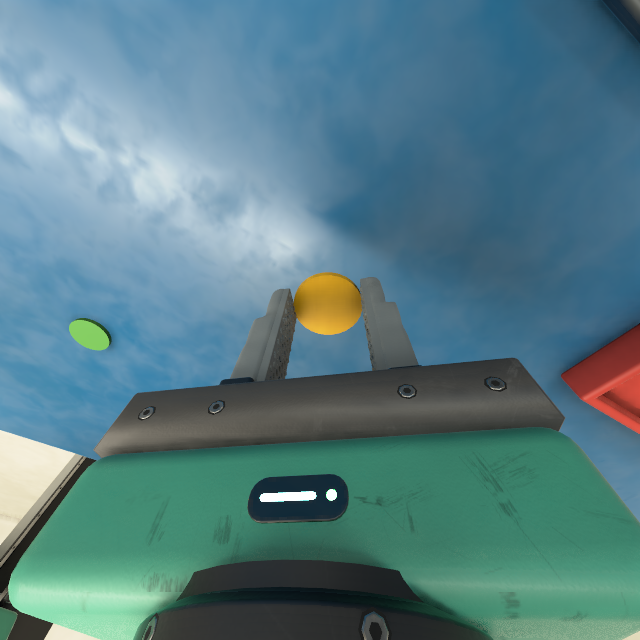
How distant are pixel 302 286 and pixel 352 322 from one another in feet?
0.12

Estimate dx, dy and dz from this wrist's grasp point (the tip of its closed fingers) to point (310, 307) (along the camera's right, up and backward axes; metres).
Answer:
(-0.010, -0.005, 0.001)

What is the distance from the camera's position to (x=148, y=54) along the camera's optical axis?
172 mm

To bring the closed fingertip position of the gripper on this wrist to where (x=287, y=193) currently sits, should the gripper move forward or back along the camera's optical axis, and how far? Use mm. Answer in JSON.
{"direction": "forward", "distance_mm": 47}

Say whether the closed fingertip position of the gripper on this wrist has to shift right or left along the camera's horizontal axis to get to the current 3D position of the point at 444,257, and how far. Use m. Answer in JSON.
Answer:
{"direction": "right", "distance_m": 0.098}

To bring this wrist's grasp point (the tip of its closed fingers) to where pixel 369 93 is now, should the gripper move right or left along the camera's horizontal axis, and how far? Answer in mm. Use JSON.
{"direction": "right", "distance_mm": 27}

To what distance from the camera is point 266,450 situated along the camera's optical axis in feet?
0.21

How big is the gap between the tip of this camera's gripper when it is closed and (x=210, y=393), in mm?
97

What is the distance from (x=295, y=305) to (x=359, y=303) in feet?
0.12

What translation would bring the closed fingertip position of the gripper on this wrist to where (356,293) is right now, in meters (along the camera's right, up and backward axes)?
(0.016, 0.002, 0.007)

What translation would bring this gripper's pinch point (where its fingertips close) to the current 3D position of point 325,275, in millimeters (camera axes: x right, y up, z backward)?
(-1, 11, 12)

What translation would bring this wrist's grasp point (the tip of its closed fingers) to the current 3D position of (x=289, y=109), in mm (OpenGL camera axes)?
(-24, 124, -18)

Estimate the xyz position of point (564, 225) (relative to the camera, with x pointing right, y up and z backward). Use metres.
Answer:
(0.184, 0.071, -0.212)

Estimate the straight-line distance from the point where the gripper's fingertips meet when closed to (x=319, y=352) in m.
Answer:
0.14

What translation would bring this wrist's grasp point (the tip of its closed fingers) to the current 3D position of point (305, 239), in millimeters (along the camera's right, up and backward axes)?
(-16, 53, -65)

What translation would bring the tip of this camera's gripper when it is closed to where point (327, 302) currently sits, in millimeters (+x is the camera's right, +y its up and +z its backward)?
(0, -3, 3)

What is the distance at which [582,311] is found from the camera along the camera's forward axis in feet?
0.82

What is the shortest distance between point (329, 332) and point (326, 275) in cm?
3.8

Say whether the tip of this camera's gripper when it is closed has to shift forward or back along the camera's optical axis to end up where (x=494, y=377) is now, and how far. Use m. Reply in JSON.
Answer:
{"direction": "back", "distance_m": 0.095}

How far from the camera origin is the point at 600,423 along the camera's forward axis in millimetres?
331
